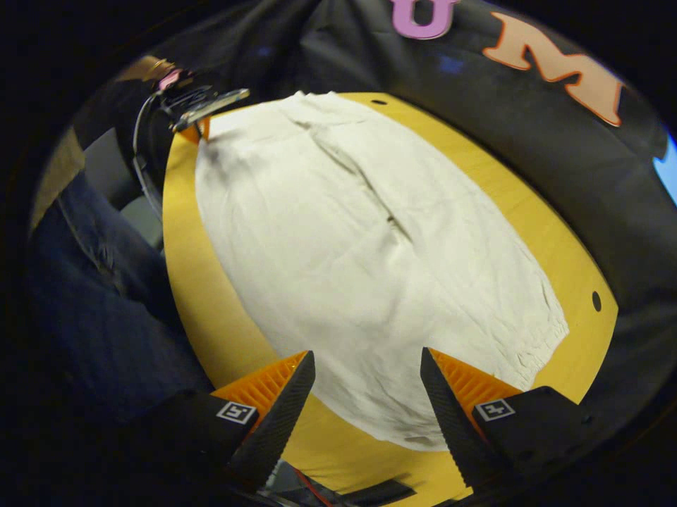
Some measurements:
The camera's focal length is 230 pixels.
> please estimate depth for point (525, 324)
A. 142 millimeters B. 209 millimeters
B.
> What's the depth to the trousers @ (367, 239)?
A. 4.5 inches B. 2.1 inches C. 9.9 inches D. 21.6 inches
C.
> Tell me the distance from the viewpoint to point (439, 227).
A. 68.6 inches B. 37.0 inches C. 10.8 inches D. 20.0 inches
C.
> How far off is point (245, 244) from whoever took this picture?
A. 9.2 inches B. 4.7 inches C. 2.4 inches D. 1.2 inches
A.
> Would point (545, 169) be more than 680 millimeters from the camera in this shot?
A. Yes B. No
B.
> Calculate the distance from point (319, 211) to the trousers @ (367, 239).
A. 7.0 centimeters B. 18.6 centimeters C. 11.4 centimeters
A.
